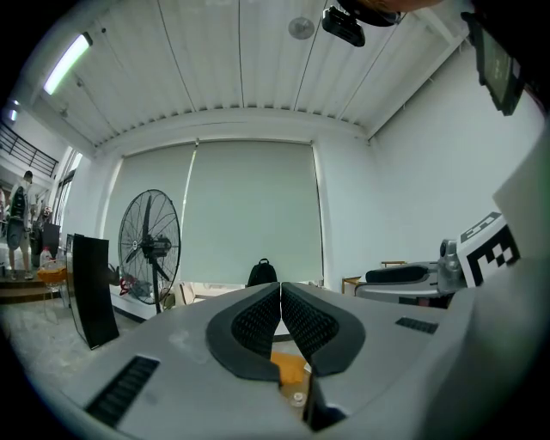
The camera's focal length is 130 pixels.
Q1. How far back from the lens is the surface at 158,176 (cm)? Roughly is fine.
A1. About 139 centimeters from the camera.

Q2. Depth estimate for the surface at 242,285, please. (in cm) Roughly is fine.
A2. The depth is 127 centimeters.

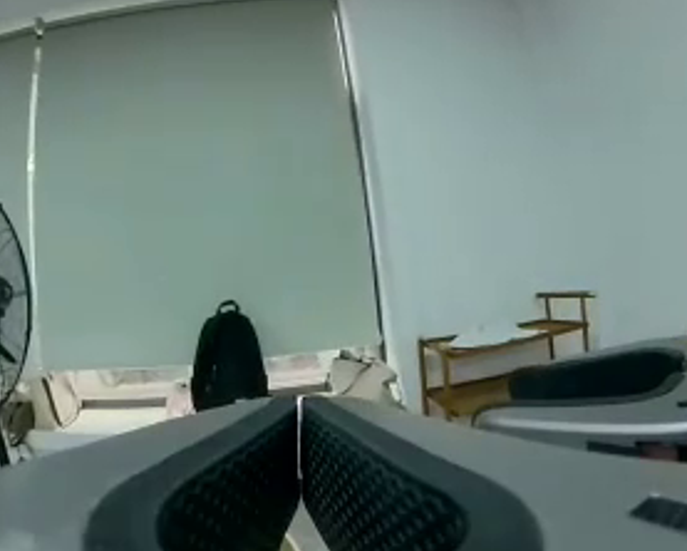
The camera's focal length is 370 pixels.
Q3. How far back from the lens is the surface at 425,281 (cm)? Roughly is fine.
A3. About 162 centimeters from the camera.

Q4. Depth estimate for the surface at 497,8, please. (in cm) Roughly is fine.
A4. The depth is 169 centimeters.

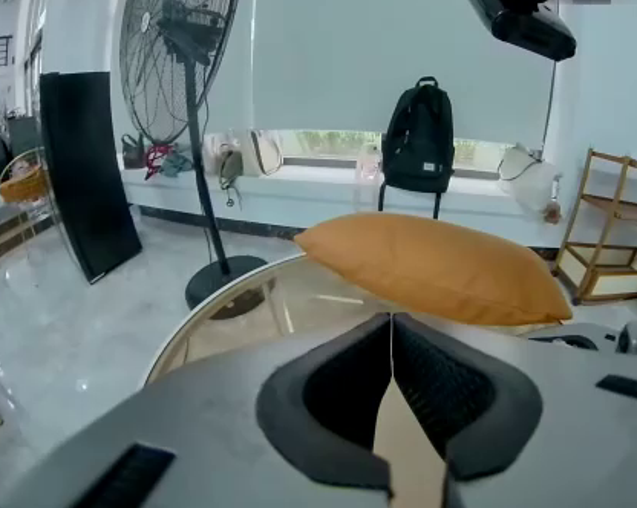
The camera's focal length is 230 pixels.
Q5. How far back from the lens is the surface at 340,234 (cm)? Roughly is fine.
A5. About 33 centimeters from the camera.

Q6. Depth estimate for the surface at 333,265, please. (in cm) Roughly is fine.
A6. The depth is 34 centimeters.

